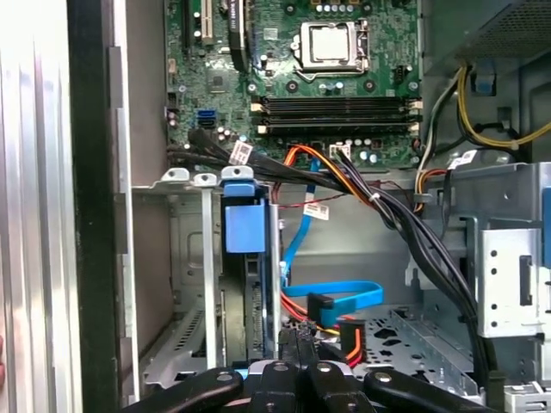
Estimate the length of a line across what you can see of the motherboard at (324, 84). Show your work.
True span ≈ 24.3 cm
Endpoints: (167, 84), (420, 84)
Span in pixels = 420 - 167 = 253 px
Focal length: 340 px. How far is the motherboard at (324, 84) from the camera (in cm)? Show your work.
Depth = focal length * true span / span in pixels = 340 * 24.3 / 253 = 32.7 cm
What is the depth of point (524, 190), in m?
0.200
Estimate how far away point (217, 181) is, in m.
0.191
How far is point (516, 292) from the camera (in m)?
0.189
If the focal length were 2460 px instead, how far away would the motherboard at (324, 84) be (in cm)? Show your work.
Depth = focal length * true span / span in pixels = 2460 * 24.3 / 253 = 236.3 cm
